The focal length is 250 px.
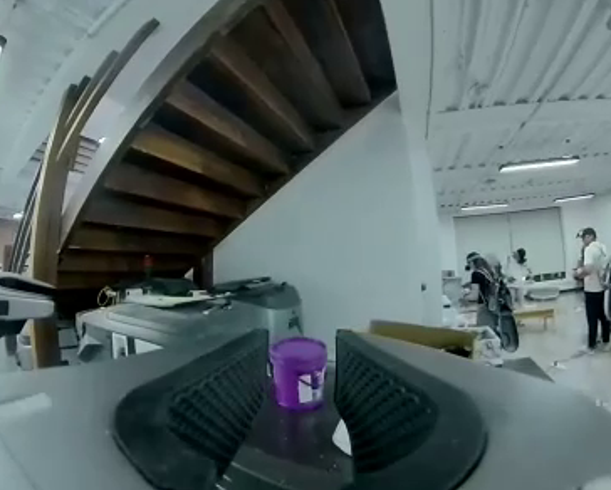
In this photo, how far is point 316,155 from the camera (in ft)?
6.052

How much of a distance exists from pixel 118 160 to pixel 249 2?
87.0 cm

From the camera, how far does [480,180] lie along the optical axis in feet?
10.943

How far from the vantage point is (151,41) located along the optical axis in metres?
0.896

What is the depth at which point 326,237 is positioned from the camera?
183.4cm

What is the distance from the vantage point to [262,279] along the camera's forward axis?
1.795 metres

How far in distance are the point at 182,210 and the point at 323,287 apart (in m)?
1.160

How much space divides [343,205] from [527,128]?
2401 millimetres

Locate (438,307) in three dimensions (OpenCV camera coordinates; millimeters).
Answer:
(1196, 592, 2151)

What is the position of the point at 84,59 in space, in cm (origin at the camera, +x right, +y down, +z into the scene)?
(-126.2, -99.6, 91.0)

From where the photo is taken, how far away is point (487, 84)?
1.537 metres

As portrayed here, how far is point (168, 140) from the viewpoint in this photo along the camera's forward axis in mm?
1115

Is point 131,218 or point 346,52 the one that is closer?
point 346,52

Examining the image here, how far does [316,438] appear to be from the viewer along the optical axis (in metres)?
0.555

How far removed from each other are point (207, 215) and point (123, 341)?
134.6 cm

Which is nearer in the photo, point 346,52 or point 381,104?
point 346,52

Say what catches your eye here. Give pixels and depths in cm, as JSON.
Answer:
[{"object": "bucket", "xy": [297, 373], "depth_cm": 66.9}]
